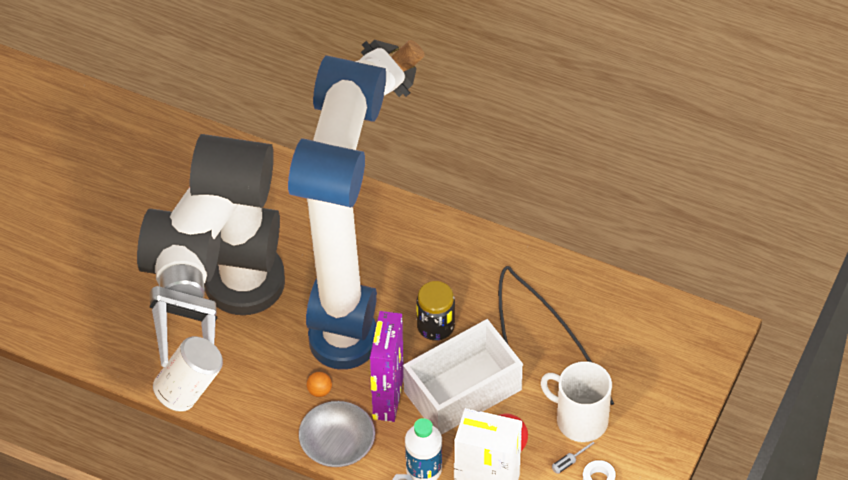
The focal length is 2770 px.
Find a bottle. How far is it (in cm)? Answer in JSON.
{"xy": [423, 451], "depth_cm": 450.8}
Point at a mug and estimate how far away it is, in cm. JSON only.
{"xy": [581, 400], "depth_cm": 467.3}
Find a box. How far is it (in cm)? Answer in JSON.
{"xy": [487, 447], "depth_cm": 442.5}
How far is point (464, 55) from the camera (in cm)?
608.5
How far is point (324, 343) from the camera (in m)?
4.71
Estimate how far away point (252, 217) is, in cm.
460.7
